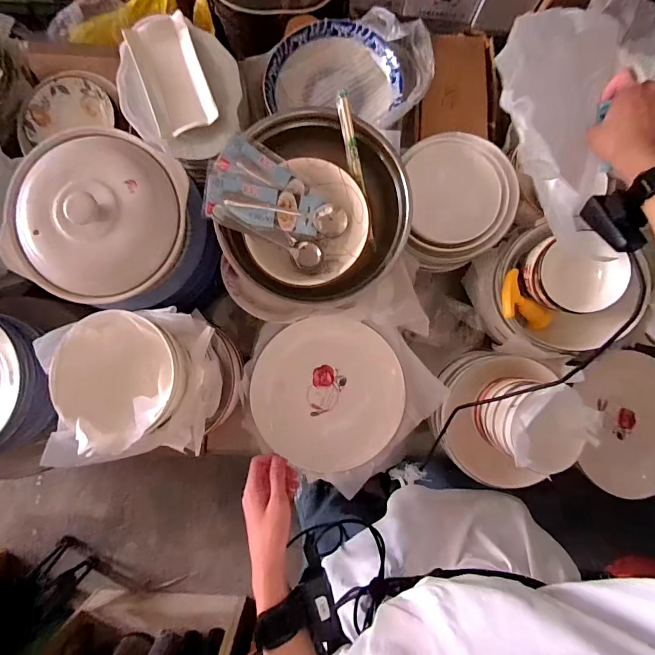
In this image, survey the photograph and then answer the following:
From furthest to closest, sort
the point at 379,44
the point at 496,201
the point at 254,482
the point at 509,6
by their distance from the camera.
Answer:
the point at 509,6 → the point at 379,44 → the point at 496,201 → the point at 254,482

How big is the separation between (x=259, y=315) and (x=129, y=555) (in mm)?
1500

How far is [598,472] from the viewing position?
68.9cm

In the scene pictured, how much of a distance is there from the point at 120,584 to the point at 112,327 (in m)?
1.518

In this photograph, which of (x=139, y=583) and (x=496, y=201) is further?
(x=139, y=583)

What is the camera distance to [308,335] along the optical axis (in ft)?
2.144

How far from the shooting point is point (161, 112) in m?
0.632

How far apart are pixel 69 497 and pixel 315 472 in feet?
4.833

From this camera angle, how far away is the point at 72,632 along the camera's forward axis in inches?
53.51

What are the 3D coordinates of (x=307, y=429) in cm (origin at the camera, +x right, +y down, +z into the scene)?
(-3.4, 17.4, 64.7)

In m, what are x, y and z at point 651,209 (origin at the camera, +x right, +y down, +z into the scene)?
(0.316, -0.115, 0.372)

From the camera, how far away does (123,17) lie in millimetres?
829

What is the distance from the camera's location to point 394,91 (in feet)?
2.169

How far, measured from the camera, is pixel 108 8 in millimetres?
815

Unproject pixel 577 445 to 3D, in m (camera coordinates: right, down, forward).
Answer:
(0.334, 0.158, 0.508)

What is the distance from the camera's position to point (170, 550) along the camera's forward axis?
1599 millimetres

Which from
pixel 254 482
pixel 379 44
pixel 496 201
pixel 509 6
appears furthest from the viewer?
pixel 509 6

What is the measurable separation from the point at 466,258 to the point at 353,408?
1.013 feet

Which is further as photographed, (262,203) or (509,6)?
(509,6)

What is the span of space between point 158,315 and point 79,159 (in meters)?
0.225

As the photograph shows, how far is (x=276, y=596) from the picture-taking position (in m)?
0.441

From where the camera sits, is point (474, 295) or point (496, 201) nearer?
point (496, 201)
